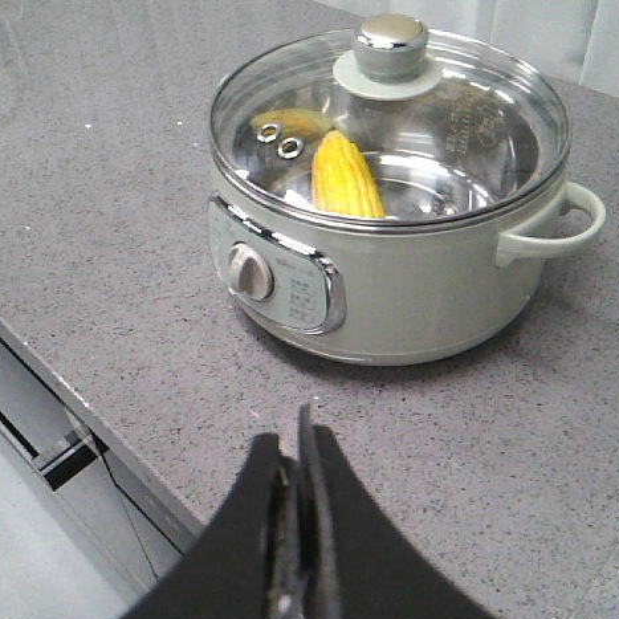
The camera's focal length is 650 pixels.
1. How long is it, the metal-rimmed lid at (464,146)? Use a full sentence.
Tip to tip, the metal-rimmed lid at (464,146) measures about 9.1 in.
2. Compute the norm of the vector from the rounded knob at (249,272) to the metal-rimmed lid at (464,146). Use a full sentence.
A straight line from the rounded knob at (249,272) to the metal-rimmed lid at (464,146) would be 7.9 in long.
